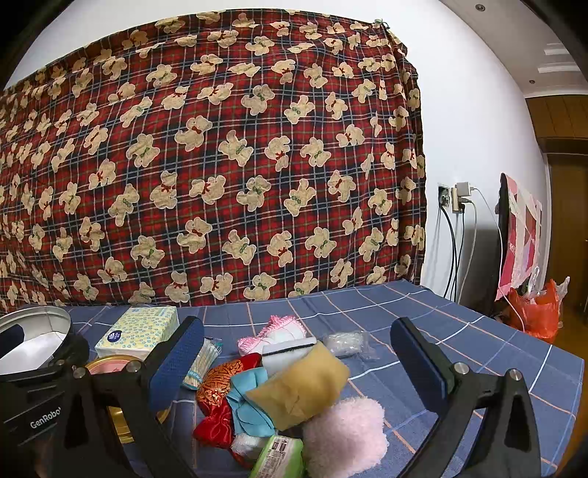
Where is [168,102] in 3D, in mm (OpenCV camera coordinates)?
(-269, -319, 339)

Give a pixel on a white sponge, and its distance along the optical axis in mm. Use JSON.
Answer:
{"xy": [287, 351], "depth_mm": 213}

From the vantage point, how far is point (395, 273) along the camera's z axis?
620 mm

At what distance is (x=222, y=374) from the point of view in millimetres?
202

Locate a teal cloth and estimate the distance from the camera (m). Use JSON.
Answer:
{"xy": [246, 395], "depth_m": 0.152}

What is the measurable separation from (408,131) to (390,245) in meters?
0.338

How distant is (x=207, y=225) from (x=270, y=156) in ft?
0.638

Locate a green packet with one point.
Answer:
(279, 458)

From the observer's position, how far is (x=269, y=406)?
0.142 meters

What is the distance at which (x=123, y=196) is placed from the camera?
34.3 centimetres

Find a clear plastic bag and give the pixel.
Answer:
[347, 342]

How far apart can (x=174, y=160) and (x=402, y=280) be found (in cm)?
65.1

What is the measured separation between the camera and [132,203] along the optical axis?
0.355m

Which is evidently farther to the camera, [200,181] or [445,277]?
[445,277]

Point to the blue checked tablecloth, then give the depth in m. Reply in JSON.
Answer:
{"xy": [423, 324], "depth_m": 0.357}

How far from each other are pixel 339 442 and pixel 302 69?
2.110 ft

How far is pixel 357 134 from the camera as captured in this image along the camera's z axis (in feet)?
1.630

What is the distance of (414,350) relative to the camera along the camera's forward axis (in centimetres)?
7.8

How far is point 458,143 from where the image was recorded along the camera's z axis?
65.0 centimetres

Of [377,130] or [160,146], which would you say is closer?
[160,146]

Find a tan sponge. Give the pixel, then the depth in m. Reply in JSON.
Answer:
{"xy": [300, 390], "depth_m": 0.133}

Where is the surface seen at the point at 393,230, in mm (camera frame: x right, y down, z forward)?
(270, -65, 592)

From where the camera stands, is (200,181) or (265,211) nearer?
(200,181)
